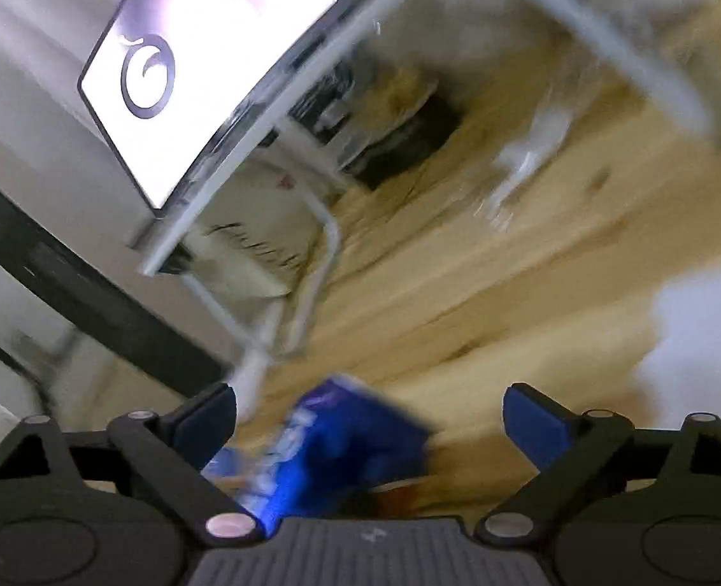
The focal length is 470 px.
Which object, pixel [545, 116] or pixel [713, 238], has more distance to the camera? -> Pixel [545, 116] is the farther one.
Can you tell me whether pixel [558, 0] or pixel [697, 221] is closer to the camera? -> That's pixel [558, 0].
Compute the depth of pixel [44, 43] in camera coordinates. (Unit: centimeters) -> 61.4cm.
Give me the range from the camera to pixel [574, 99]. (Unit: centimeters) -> That's 36.5cm.
